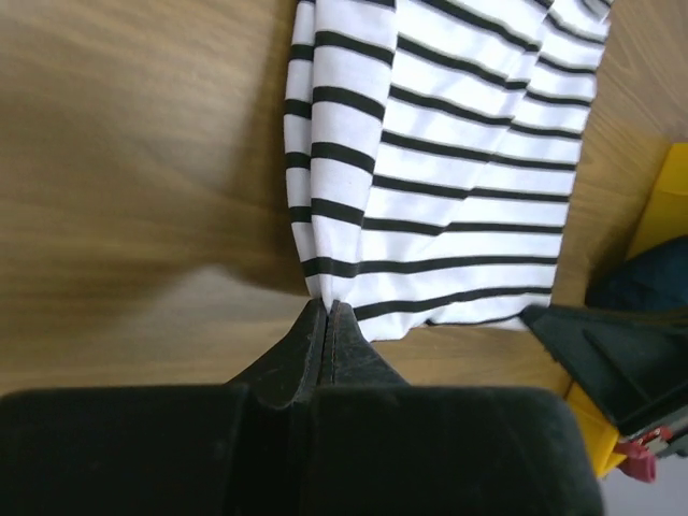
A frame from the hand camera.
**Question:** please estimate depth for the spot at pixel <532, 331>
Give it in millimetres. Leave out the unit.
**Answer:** 259

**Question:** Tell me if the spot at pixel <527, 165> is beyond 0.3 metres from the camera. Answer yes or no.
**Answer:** no

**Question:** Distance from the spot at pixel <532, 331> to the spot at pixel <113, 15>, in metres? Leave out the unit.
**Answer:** 0.255

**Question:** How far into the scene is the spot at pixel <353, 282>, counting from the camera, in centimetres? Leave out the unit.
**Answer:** 15.6

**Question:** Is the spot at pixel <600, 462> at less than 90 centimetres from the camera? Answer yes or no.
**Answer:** yes

